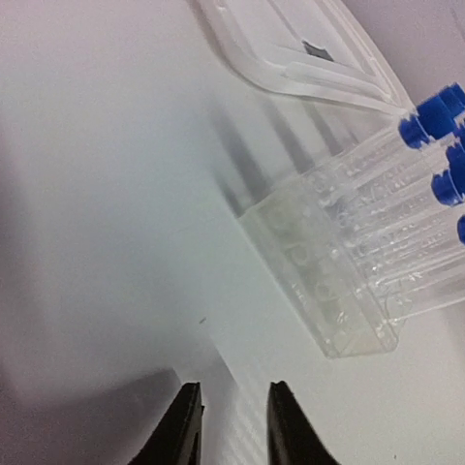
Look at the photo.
1. How do I get my jaws over to the white lid? Need all three directions.
57mm right, then 116mm up, then 208mm forward.
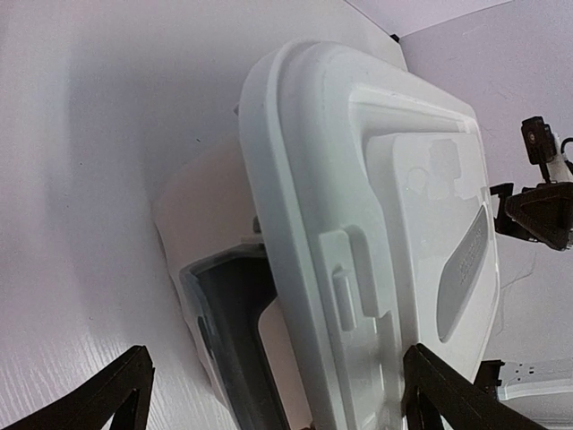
2. How do I get my jaws over to the lid? Need all three directions.
24mm right, then 66mm up, then 18mm forward.
